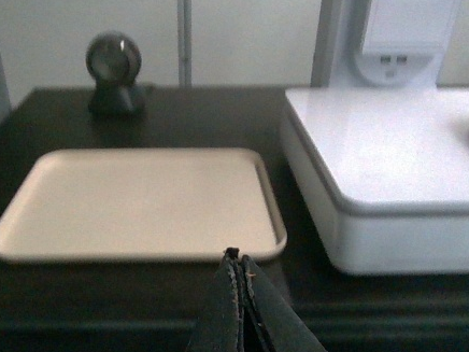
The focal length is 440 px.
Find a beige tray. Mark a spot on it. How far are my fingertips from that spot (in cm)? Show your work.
Where the fingertips would meet: pixel (233, 277), depth: about 10.0 cm
Beige tray: pixel (148, 205), depth: about 50.1 cm
Ahead = object depth - fingertip depth = 50.1 - 10.0 = 40.1 cm
Right of the fingertips: about -6.2 cm
Down from the fingertips: about 0.7 cm
Straight-line distance = sqrt(ahead^2 + right^2 + down^2) = sqrt(40.1^2 + (-6.2)^2 + 0.7^2) = 40.6 cm
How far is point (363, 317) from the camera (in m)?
0.367
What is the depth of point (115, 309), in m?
0.373
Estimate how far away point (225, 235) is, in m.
0.448
